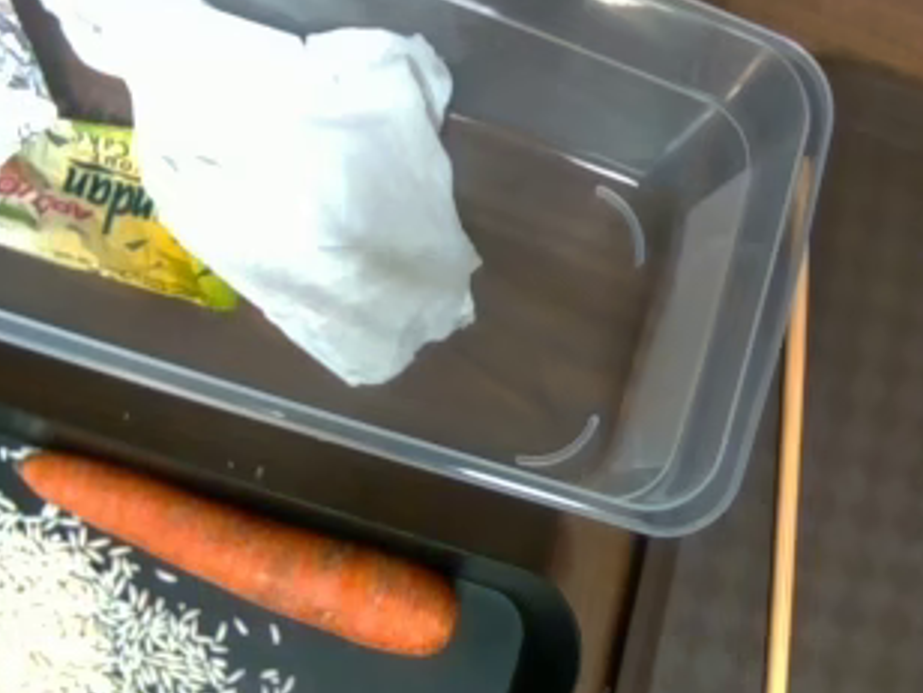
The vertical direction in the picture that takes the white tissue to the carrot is down.
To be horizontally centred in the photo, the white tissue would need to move right.
